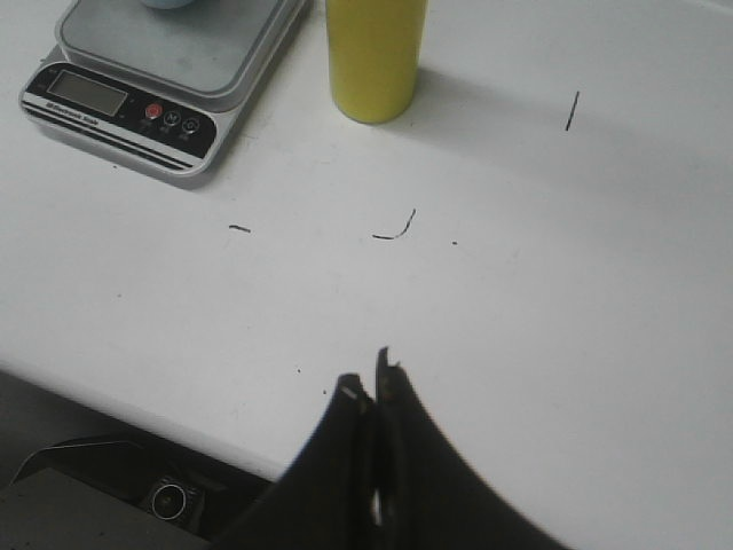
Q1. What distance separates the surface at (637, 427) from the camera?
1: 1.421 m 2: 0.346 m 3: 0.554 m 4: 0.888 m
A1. 2

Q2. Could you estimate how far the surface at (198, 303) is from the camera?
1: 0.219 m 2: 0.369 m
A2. 2

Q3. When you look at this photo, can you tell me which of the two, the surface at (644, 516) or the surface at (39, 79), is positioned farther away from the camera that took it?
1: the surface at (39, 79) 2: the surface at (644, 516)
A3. 1

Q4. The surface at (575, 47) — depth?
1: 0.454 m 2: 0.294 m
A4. 1

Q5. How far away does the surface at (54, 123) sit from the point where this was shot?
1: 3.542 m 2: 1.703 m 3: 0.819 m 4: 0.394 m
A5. 4

